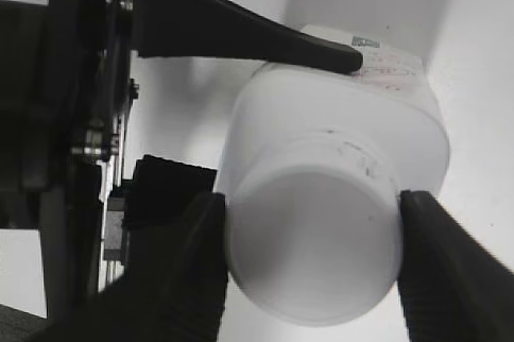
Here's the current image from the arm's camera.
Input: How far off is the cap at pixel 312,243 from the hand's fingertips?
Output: 18 mm
